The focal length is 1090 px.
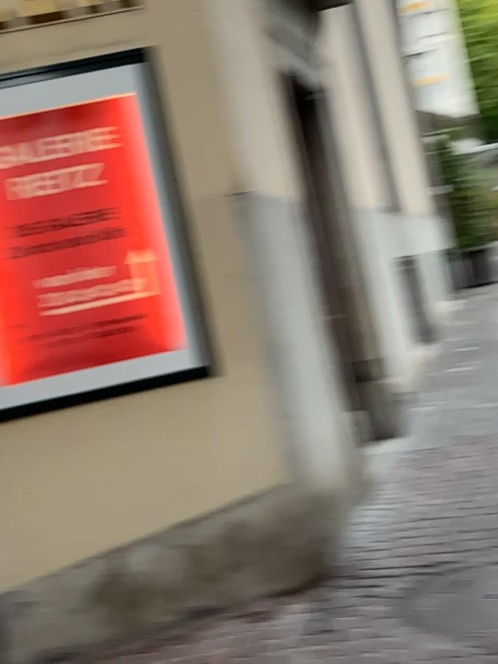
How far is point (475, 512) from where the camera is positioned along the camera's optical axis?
5.11 meters

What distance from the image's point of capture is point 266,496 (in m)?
4.74

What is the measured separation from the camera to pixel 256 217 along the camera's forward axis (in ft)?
15.3

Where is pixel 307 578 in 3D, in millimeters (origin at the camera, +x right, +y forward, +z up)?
(247, 4791, -1050)

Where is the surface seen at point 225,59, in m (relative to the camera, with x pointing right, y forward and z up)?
(-0.10, 4.65, 1.18)

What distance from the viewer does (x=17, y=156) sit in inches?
183

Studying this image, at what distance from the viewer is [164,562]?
4663mm

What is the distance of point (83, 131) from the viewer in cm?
468

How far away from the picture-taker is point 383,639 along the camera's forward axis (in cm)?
402

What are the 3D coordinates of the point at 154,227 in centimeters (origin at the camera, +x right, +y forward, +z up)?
(-40, 466, 45)

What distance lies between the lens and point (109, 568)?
15.2 ft

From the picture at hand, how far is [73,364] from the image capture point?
4703 millimetres
